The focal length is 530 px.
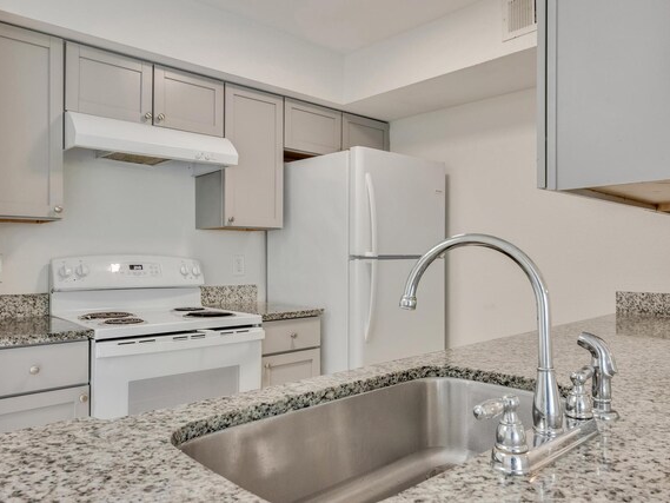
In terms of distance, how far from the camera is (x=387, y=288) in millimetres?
3010

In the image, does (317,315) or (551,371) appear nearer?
(551,371)

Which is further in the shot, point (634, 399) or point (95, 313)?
point (95, 313)

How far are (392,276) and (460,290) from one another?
68 centimetres

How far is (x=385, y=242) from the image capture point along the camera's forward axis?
3015 millimetres

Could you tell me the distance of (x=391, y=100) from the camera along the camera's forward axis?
3318 mm

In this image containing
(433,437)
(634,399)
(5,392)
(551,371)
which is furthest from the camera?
(5,392)

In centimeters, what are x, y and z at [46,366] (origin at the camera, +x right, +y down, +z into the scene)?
(-109, 44, 200)

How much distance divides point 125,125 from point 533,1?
6.54 feet

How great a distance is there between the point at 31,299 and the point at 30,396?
72 cm

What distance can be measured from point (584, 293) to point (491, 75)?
51.4 inches

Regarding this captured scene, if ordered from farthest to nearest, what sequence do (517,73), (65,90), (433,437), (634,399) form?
1. (517,73)
2. (65,90)
3. (433,437)
4. (634,399)

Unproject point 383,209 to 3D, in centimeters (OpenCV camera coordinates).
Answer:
(27, -24, 301)

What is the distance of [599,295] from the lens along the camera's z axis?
2.88 metres

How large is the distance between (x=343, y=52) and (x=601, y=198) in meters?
2.53

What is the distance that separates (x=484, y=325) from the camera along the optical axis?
336cm

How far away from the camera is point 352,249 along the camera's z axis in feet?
9.61

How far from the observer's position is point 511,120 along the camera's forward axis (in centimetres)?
323

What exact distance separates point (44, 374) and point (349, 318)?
151 cm

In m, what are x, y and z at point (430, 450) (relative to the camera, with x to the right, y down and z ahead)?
(0.23, 0.48, 1.27)

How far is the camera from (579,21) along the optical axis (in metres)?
0.93

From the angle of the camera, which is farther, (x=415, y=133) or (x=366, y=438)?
(x=415, y=133)

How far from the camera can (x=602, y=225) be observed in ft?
9.42
